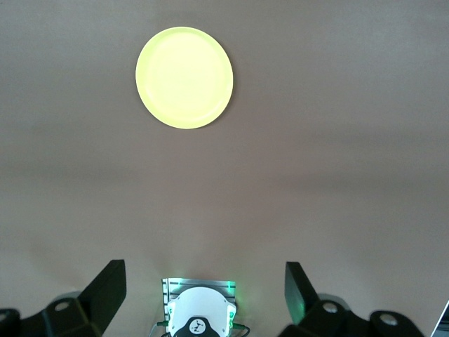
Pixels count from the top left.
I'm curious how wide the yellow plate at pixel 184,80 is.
18.3 cm
